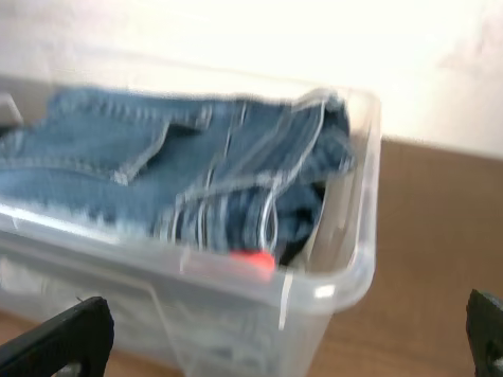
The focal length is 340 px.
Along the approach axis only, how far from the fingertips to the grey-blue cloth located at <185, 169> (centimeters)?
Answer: 14.8
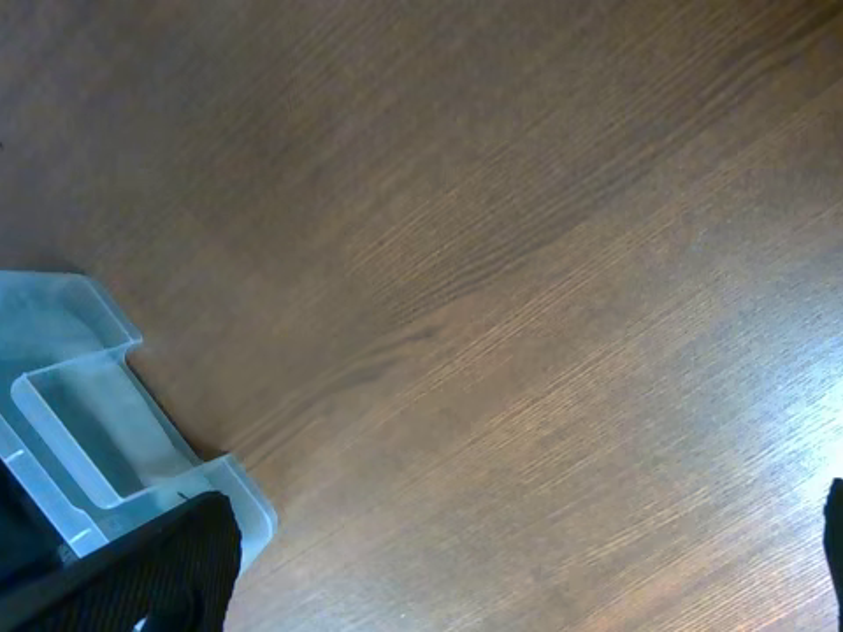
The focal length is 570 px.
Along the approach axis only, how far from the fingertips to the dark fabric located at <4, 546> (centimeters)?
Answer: 19.0
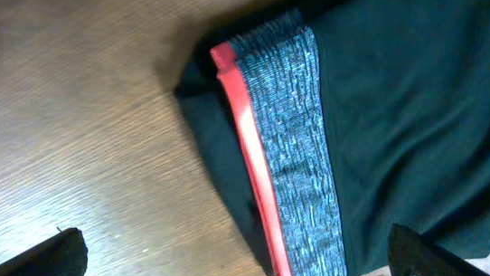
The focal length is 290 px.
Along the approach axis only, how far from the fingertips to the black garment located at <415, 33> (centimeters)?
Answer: 8.2
